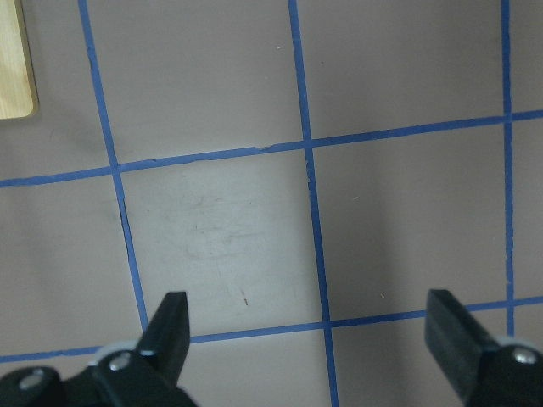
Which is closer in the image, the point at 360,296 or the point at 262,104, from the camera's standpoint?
the point at 262,104

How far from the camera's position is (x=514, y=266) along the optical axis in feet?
1.665

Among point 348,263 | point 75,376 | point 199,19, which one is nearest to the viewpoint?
point 75,376

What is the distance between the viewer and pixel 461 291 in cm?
51.5

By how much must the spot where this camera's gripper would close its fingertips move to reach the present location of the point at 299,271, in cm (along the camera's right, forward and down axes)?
(1.6, 35.2, 5.1)

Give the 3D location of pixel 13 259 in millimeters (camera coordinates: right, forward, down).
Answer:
(-342, 511, 74)

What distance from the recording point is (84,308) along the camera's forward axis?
20.59 inches

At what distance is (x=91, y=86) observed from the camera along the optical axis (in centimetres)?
47.0

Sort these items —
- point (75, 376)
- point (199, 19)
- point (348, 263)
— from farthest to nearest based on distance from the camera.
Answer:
1. point (348, 263)
2. point (199, 19)
3. point (75, 376)

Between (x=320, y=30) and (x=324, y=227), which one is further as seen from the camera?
(x=324, y=227)

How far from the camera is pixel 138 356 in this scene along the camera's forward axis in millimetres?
103

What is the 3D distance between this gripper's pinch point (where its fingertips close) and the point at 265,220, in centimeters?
34.1

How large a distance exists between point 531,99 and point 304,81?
0.270 metres

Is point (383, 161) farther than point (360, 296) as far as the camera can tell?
No

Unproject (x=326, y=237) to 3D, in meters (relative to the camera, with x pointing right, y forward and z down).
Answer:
(0.060, 0.503, 0.045)

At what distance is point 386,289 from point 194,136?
0.311 meters

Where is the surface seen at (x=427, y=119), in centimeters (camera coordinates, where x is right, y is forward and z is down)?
(17.8, 47.4, -9.9)

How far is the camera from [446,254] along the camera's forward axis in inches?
19.90

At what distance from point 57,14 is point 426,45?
1.401 feet

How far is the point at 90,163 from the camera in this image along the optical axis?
1.598 ft

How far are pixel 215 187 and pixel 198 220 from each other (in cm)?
4.8

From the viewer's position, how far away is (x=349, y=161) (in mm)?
484

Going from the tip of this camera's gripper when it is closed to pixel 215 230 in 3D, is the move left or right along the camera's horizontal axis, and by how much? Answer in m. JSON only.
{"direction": "left", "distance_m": 0.091}

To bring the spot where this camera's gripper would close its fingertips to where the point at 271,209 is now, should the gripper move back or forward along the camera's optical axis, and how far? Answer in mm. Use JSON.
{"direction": "forward", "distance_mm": 337}

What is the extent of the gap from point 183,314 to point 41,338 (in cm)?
50.8

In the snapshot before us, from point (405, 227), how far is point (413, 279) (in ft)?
0.231

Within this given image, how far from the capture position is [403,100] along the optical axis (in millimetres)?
470
